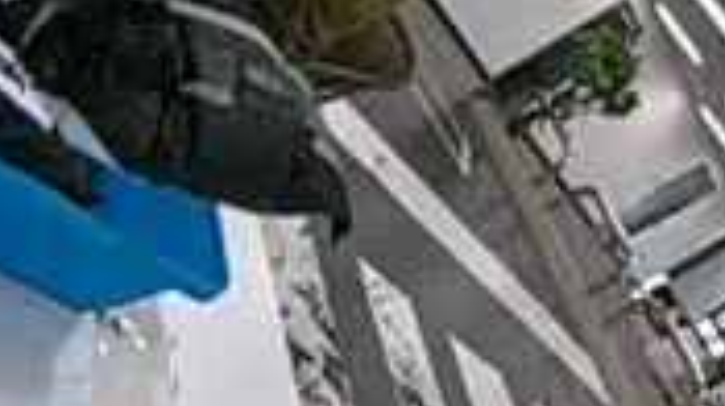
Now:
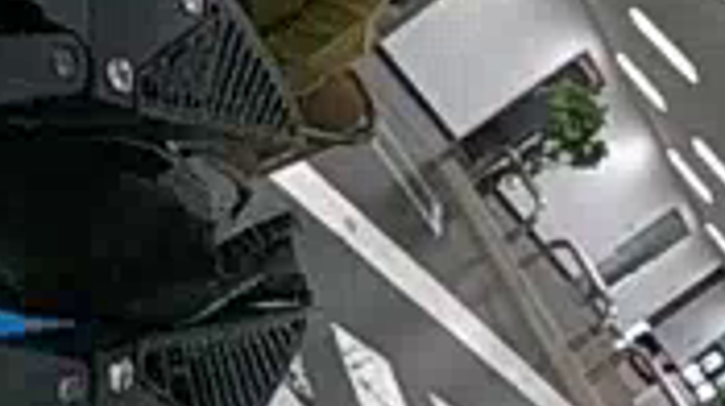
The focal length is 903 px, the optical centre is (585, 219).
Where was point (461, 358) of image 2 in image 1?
[479, 298]
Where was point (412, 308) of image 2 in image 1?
[433, 245]
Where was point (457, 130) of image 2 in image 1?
[492, 69]
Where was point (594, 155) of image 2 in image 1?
[626, 105]
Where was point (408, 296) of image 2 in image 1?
[432, 233]
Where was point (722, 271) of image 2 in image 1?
out of view
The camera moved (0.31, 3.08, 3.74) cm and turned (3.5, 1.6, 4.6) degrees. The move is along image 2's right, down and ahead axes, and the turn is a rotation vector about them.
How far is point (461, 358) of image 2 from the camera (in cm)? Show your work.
In image 1: (479, 298)
Lens distortion: small
With the camera's turn undone = (479, 298) rotated by (-3.5, -1.6, -4.6) degrees = (461, 364)
Shift in y = 364 - 358 = 6 px, too small to triangulate
Depth by eye ~ 491.2 cm
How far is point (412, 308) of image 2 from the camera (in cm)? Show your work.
In image 1: (433, 245)
Lens distortion: small
With the camera's turn undone = (433, 245) rotated by (-3.5, -1.6, -4.6) degrees = (411, 314)
Shift in y = 314 - 308 = 6 px, too small to triangulate
Depth by eye ~ 463.4 cm
